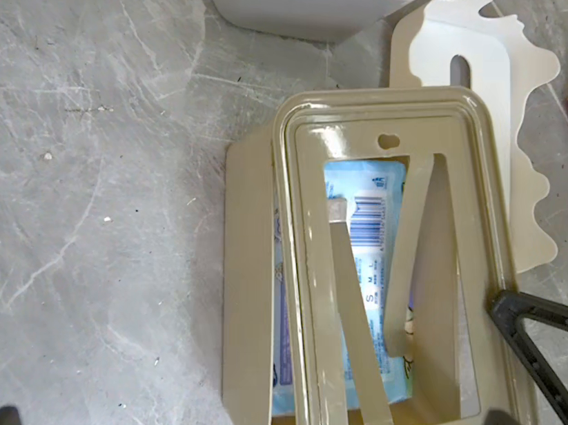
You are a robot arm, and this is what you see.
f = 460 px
**What's the camera-distance offset of point (388, 21) beyond point (199, 116)?**
6.1 cm

**Which of the two, point (75, 255) or point (552, 260), is further from the camera?**
Point (552, 260)

**Is point (11, 33) less than 20 cm away from where the picture was taken? (Y/N)**
N

